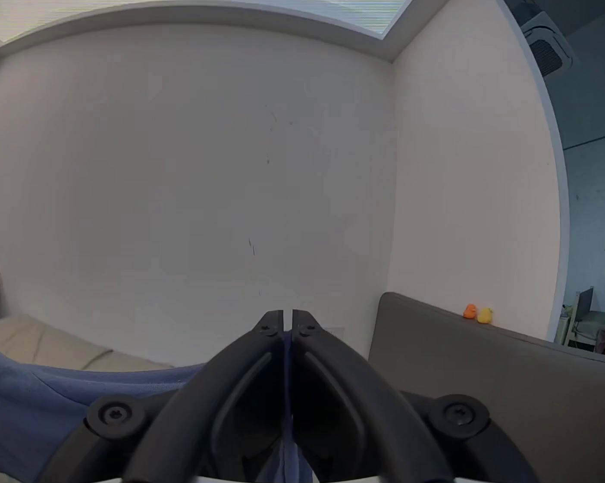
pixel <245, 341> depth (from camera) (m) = 0.087
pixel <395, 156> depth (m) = 1.211
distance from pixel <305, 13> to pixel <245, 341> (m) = 1.530
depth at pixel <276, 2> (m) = 0.941
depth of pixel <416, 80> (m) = 1.000
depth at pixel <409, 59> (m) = 1.030
